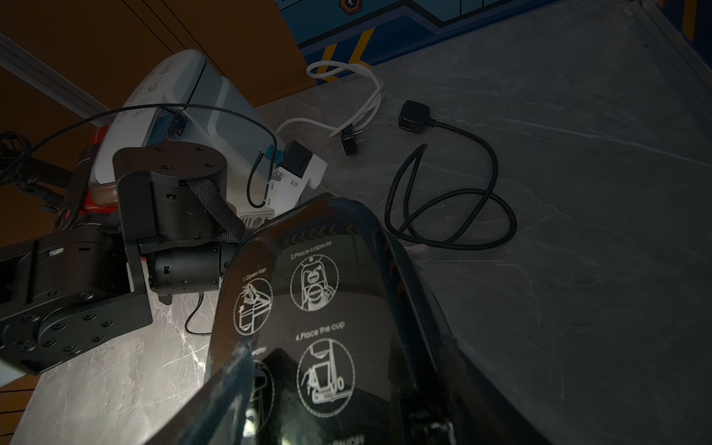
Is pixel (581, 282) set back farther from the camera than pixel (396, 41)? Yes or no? no
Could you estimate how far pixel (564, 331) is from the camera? 25.3cm
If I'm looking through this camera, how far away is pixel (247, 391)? 8.9cm
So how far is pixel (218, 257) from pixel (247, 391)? 16.1cm
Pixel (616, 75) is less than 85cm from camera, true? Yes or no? yes
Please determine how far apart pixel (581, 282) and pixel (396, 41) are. 50.9cm
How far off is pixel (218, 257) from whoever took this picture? 22.6cm
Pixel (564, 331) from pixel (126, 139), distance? 48.1cm
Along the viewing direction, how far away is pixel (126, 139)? 25.3cm
